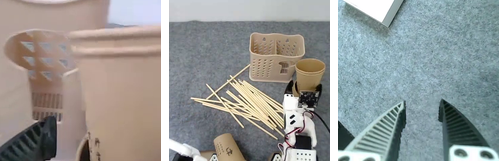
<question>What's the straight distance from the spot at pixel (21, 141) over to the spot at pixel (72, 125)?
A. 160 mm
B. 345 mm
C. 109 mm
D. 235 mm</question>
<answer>C. 109 mm</answer>
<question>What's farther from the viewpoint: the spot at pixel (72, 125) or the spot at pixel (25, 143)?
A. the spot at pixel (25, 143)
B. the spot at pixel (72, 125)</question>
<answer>B. the spot at pixel (72, 125)</answer>
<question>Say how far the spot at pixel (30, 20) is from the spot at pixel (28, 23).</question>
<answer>2 mm</answer>
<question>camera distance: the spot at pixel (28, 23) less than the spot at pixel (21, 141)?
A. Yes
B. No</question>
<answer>B. No</answer>
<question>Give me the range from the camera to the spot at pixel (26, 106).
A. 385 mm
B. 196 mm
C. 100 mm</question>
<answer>B. 196 mm</answer>
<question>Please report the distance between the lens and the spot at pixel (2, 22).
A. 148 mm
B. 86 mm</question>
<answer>A. 148 mm</answer>
